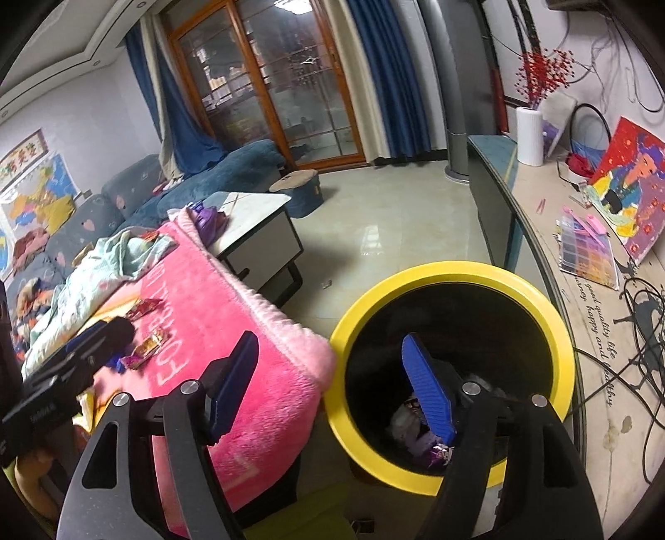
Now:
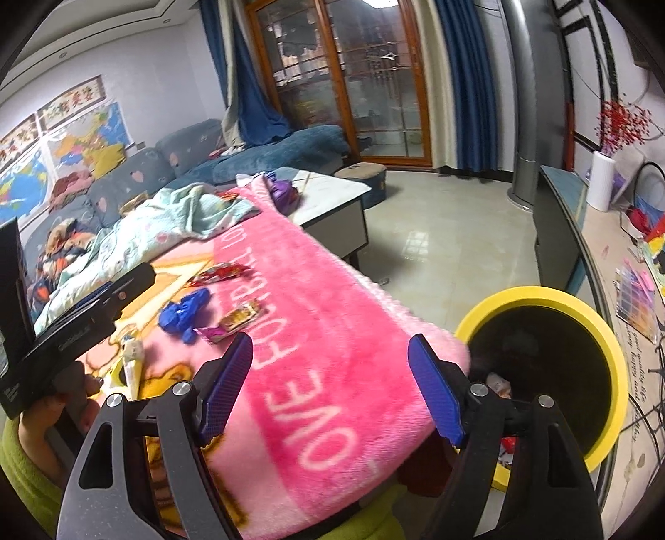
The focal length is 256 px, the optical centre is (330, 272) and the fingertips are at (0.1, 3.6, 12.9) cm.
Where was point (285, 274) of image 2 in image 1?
[186, 300]
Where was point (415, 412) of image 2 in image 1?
[268, 412]
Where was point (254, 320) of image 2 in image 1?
[161, 344]
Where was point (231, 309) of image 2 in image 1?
[145, 338]
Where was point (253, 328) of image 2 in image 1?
[161, 351]
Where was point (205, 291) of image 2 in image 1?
[132, 327]
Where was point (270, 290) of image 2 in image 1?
[174, 316]
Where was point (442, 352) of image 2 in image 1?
[297, 352]
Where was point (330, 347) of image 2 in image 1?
[208, 359]
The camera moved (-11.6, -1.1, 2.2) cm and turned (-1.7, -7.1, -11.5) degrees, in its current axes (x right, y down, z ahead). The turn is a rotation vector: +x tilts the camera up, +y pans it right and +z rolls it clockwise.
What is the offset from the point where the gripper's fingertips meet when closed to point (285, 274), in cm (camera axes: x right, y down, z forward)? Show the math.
Same point in image 1: (186, 300)
Lens distortion: too large to triangulate
Depth by eye: about 34.2 cm
Right of the camera = (x - centre x) * depth / focal length = (285 - 330) * 34.2 / 256 = -6.0 cm
Down from the camera = (y - centre y) * depth / focal length = (274 - 272) * 34.2 / 256 = 0.3 cm
Offset = (right, down, depth) - fingertips = (-6.0, 0.3, 34.2) - (0.1, 3.6, 12.9) = (-6.1, -3.3, 21.3) cm
Between the fingers? no
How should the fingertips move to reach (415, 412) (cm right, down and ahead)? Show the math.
Same point in image 1: (268, 412)
Lens distortion: too large to triangulate
Depth by eye: about 17.1 cm
Right of the camera: about 6.7 cm
Down from the camera: about 11.0 cm
Offset = (right, down, depth) - fingertips = (6.7, 11.0, 17.1) - (0.1, 3.6, 12.9) = (6.6, 7.4, 4.2) cm
Between the fingers? no
